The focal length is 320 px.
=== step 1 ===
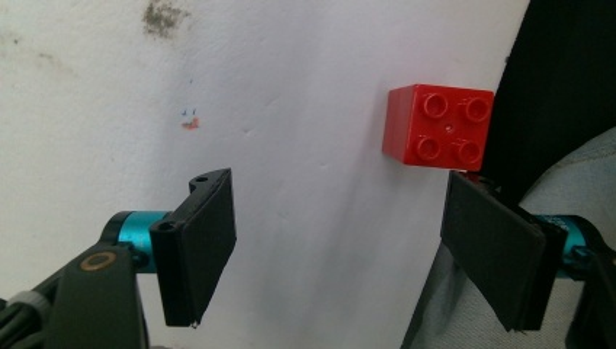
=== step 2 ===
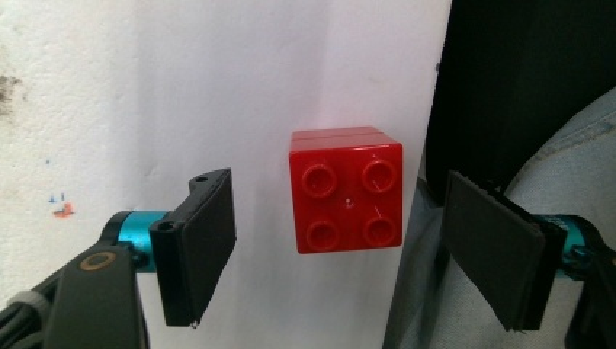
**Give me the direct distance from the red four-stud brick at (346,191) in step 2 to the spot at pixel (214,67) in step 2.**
about 7.1 cm

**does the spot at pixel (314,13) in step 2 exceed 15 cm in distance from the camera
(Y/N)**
N

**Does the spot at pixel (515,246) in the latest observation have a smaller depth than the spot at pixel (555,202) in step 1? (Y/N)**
Y

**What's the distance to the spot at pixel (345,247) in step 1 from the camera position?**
about 17.1 cm

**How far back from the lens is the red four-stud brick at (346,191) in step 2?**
about 8.7 cm

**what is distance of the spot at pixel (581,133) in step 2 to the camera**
about 18.3 cm

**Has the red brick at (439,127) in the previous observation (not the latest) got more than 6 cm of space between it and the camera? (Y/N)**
Y

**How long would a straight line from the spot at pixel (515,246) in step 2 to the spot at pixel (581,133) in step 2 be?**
about 16.5 cm

